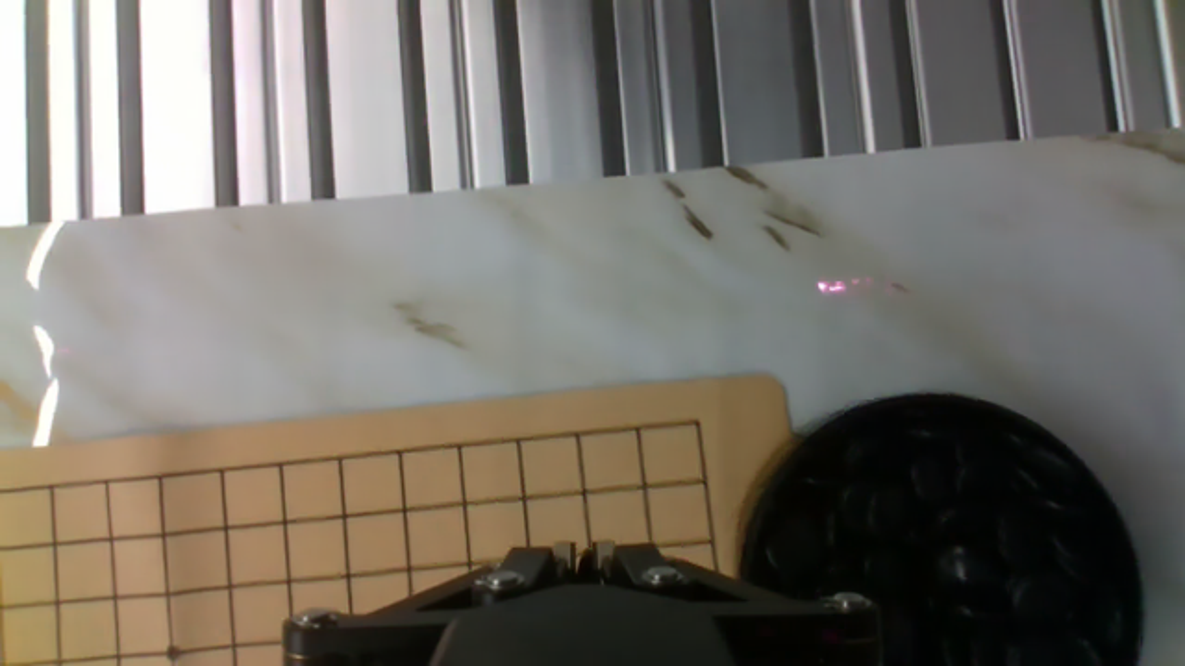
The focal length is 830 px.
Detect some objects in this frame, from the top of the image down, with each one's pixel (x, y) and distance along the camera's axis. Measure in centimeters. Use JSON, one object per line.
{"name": "black round bowl", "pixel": [978, 537], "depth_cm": 28.1}
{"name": "wooden go board", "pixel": [193, 548], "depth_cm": 32.9}

